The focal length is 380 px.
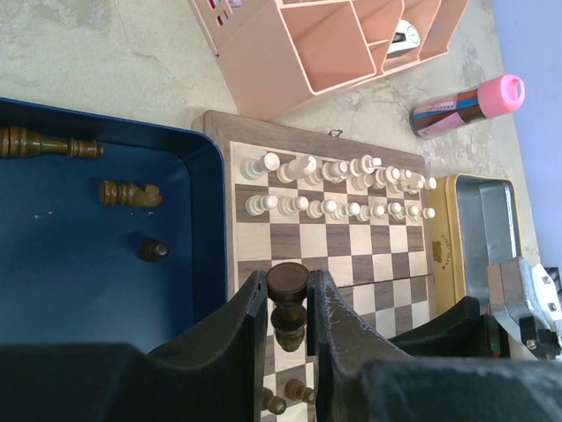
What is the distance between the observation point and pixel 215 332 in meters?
0.086

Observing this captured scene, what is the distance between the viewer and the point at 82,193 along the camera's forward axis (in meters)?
0.254

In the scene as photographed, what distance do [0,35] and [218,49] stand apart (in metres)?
0.142

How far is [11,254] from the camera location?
230 mm

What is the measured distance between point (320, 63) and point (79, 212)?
0.236m

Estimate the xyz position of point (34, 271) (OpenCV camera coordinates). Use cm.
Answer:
(-14.4, 3.5, 23.5)

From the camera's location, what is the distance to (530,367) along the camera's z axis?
3.1cm

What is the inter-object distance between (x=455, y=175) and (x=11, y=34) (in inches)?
16.47

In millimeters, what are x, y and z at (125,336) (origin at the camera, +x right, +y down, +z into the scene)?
(-102, 83, 259)

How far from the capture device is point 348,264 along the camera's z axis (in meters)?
0.355

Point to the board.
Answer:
[350, 242]

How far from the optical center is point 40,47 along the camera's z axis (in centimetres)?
25.3

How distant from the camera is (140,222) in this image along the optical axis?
27.2 centimetres

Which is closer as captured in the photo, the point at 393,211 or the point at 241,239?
the point at 241,239

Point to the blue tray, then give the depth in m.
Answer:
(68,256), 0.246 m

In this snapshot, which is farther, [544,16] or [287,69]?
[544,16]

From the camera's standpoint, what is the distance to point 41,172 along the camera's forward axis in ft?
0.796

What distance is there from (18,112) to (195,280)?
0.480 feet

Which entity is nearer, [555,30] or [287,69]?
[287,69]
